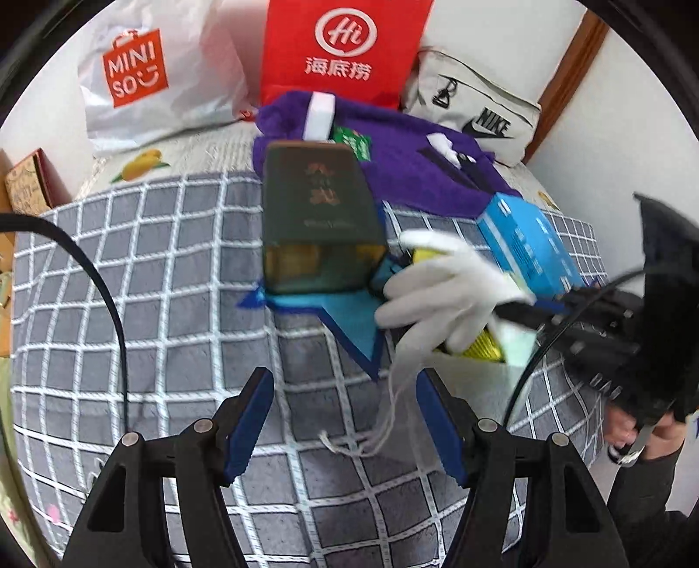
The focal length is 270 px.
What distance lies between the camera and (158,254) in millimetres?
185

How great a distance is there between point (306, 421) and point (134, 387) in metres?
0.122

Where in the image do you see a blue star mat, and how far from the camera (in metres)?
(340,315), 0.200 metres

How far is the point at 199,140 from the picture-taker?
0.901ft

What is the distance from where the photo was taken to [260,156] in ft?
0.668

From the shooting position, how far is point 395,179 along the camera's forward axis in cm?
24.7

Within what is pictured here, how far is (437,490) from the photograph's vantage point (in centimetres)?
14.8

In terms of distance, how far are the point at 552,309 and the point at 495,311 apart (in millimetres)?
43

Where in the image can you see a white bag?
[140,79]

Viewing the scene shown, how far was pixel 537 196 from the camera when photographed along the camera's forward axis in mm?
425

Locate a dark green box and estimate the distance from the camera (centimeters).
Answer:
(319,210), 16.1 centimeters

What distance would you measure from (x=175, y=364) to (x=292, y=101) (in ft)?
1.227

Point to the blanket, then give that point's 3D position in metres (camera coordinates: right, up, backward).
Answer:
(174,284), at (-0.131, 0.015, -0.178)

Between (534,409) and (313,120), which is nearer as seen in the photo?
(534,409)

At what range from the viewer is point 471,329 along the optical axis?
16.3 centimetres

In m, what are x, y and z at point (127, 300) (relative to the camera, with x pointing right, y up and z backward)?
(-0.172, 0.003, -0.161)

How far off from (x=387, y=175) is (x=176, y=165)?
247mm

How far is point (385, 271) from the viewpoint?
0.227 metres

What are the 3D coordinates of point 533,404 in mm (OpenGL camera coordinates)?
(181, -96, -197)

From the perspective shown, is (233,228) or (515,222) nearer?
(233,228)
